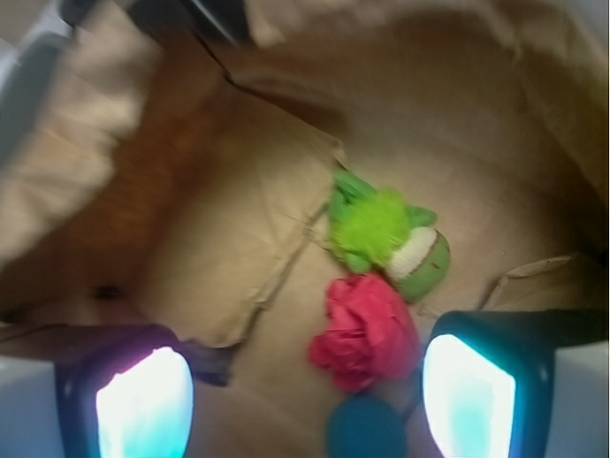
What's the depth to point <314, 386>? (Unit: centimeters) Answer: 17 cm
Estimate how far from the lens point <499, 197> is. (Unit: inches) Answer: 6 in
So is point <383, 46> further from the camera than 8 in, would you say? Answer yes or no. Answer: No
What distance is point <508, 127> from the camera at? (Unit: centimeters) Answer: 14 cm
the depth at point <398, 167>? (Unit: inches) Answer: 7 in
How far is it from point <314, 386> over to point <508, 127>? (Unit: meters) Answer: 0.17 m
